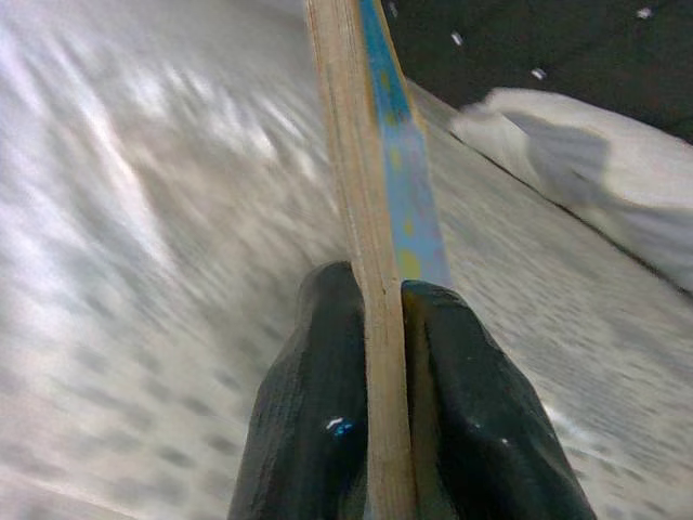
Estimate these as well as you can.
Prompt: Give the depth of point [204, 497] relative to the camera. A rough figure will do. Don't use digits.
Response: thirteen centimetres

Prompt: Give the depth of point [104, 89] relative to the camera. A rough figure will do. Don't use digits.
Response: thirty-five centimetres

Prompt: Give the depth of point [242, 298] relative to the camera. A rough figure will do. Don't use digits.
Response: twenty-two centimetres

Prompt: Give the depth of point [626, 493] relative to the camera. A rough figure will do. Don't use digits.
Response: twenty-two centimetres

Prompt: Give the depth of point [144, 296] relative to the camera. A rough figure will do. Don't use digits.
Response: nineteen centimetres

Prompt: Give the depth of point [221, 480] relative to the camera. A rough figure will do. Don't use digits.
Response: fourteen centimetres

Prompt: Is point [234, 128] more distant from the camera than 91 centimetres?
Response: no

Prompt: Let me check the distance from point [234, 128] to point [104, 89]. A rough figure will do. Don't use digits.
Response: ten centimetres

